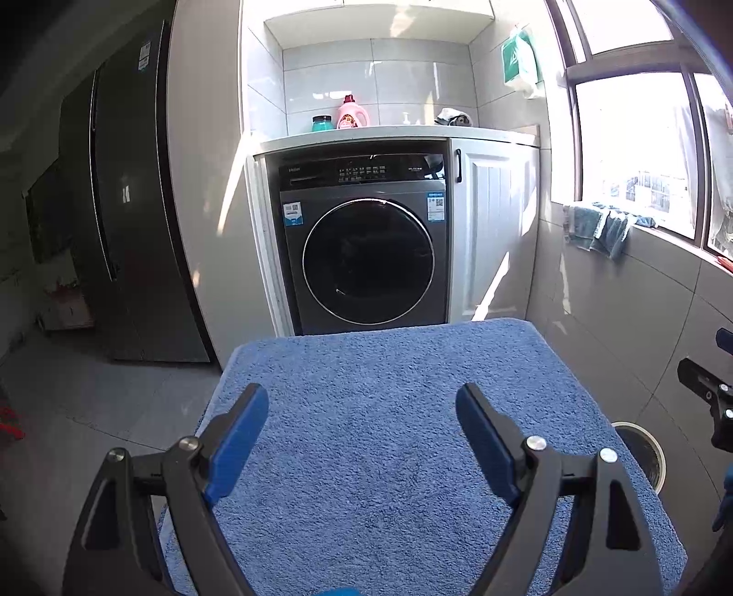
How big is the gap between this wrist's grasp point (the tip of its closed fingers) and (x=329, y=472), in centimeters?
21.4

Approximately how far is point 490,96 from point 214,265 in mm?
1594

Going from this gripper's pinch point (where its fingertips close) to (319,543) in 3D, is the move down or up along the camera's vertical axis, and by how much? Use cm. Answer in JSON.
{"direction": "down", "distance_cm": 19.2}

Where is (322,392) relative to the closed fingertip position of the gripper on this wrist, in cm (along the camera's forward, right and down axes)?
(27.2, -5.8, 8.9)

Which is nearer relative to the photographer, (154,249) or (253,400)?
(253,400)

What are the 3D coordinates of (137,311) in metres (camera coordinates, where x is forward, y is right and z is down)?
(1.093, -1.139, 0.011)

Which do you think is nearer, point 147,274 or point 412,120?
point 147,274

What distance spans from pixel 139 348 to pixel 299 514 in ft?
5.000

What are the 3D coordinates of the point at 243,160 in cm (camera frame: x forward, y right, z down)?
(78.9, -39.8, -50.0)

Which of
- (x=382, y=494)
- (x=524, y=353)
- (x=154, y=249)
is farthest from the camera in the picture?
(x=154, y=249)

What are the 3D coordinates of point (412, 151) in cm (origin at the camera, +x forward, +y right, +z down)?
(87.8, 17.9, -56.3)

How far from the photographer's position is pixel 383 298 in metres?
1.079

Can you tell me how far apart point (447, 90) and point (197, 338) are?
1899 millimetres

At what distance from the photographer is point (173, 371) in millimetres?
1236

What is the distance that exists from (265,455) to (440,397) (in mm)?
248

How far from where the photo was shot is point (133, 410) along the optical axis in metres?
0.962

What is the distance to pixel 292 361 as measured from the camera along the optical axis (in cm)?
47.8

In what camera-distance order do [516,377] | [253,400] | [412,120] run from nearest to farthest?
[253,400] → [516,377] → [412,120]

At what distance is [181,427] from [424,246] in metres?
1.203

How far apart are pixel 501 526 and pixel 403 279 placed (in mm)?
912

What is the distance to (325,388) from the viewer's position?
41.1cm

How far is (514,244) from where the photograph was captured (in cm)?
103.2

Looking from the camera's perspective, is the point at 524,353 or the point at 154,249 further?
the point at 154,249

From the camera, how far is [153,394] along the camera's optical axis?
42.00 inches

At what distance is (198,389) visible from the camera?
1116mm

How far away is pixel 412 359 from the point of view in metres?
0.451

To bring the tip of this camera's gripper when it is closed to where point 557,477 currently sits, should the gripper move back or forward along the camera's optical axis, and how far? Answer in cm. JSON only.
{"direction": "back", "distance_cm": 7.7}
